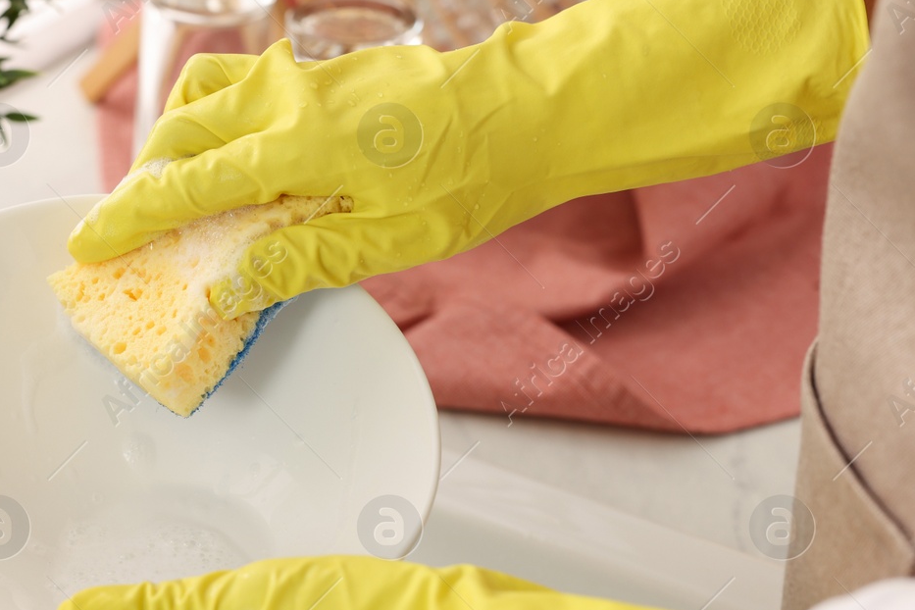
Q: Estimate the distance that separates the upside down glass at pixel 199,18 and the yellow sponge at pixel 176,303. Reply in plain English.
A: Between the upside down glass at pixel 199,18 and the yellow sponge at pixel 176,303, the distance is 257 mm.
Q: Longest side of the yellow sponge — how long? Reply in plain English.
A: Measured end to end, the yellow sponge is approximately 93 mm.
